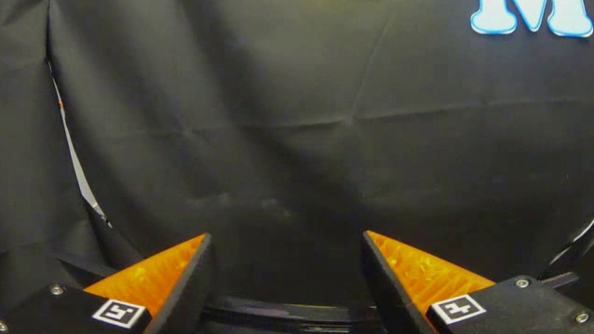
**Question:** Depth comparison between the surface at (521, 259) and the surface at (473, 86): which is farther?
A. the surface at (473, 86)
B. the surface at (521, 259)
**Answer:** B

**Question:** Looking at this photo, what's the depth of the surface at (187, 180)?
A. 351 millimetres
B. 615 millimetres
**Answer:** B

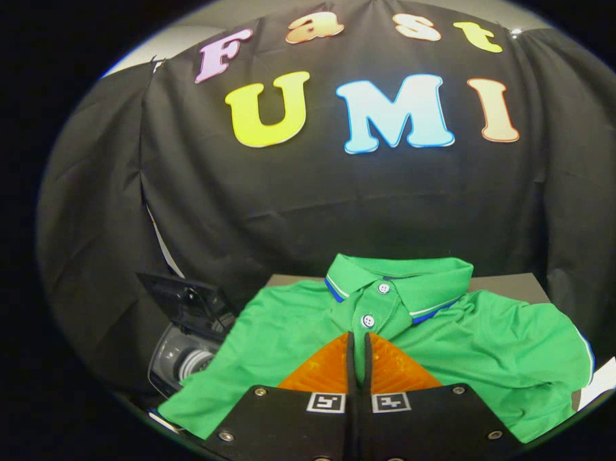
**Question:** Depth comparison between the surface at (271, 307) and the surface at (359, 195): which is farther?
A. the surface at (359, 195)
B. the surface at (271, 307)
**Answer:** A

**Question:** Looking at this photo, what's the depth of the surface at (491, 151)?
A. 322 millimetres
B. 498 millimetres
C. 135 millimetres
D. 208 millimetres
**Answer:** B

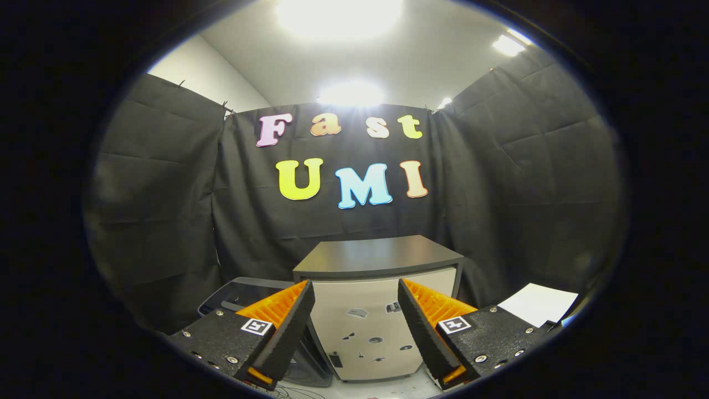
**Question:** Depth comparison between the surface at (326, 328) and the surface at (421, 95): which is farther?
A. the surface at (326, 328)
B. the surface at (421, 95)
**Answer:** B

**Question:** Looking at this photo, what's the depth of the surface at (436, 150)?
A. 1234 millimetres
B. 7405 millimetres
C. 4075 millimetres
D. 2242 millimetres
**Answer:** A

